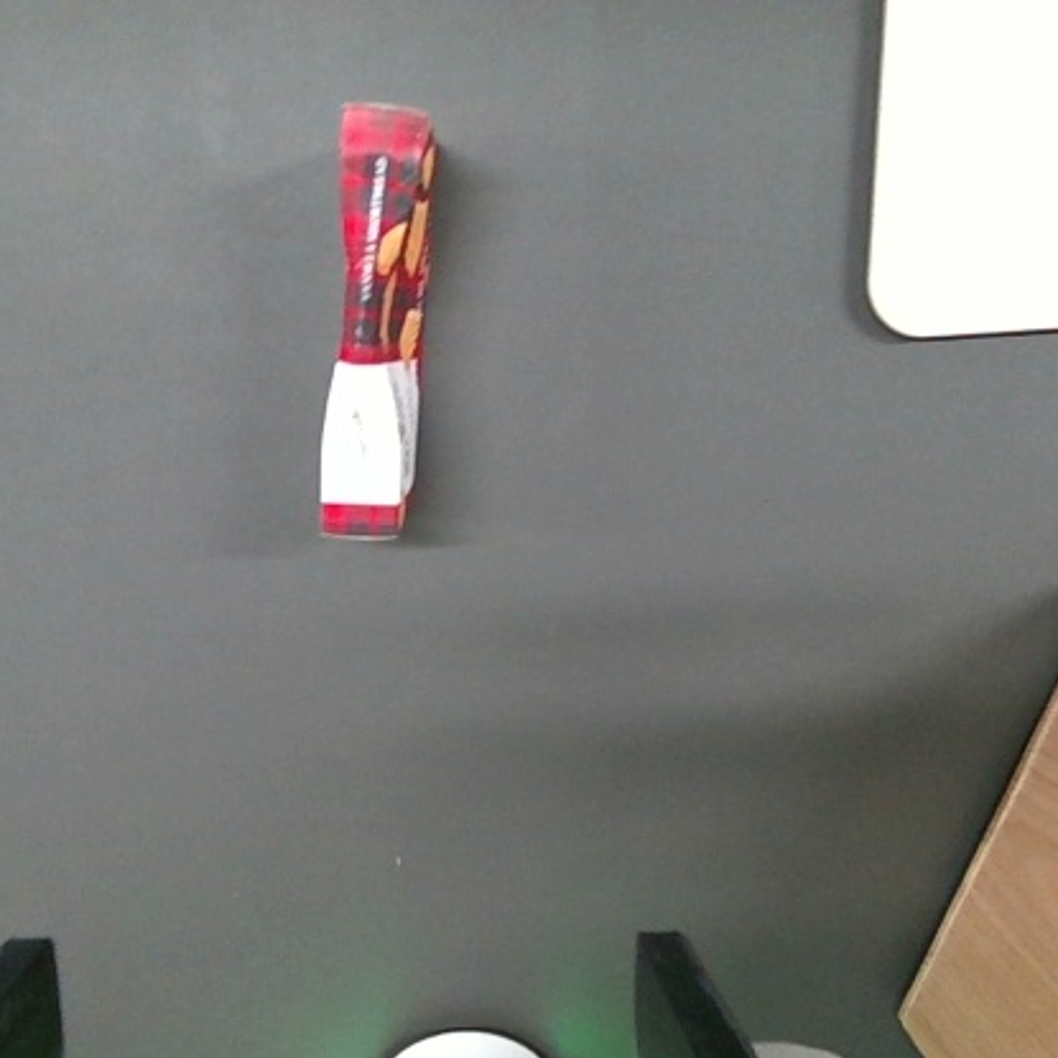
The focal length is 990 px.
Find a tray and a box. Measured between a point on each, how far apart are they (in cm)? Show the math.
Tray: at (1046, 166), depth ≈ 55.6 cm
Box: at (376, 330), depth ≈ 53.6 cm
Gap across the image ≈ 39.1 cm
Depth gap = 55.6 - 53.6 = 2.0 cm
Total distance = √(gap across the image² + depth gap²) = √(39.1² + 2.0²) = 39.2 cm
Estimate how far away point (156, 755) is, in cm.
68.5
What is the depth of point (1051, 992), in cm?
60.7
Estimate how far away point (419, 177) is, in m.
0.496
